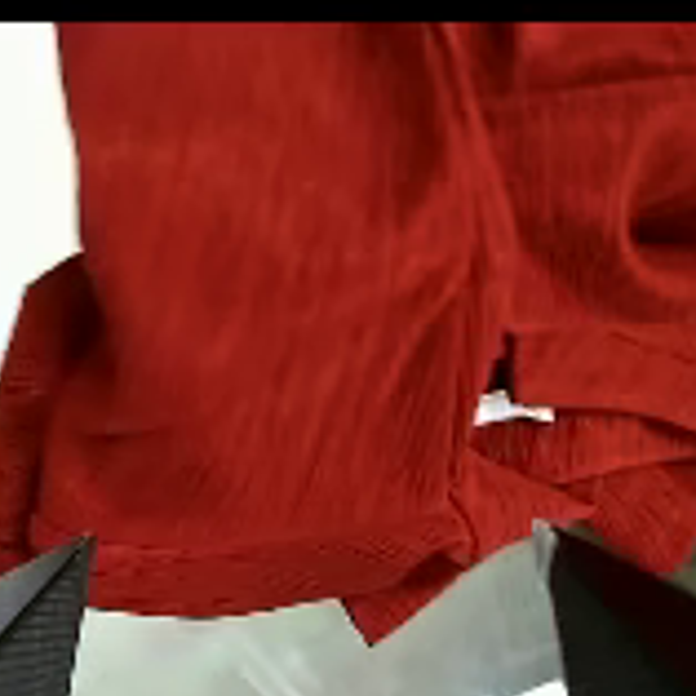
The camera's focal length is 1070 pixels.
Question: What depth does the camera see the spot at <294, 684> at, in cm?
Answer: 33.4

Question: If I'm looking through this camera, how far away is the spot at <6, 157>, in cm?
Answer: 29.8

Question: Where along the depth axis is the spot at <19, 285>, counting from the camera, in cm?
Answer: 30.1

Question: Which has more distance from the camera: the spot at <6, 206> or the spot at <520, 662>?
Answer: spot at <520, 662>

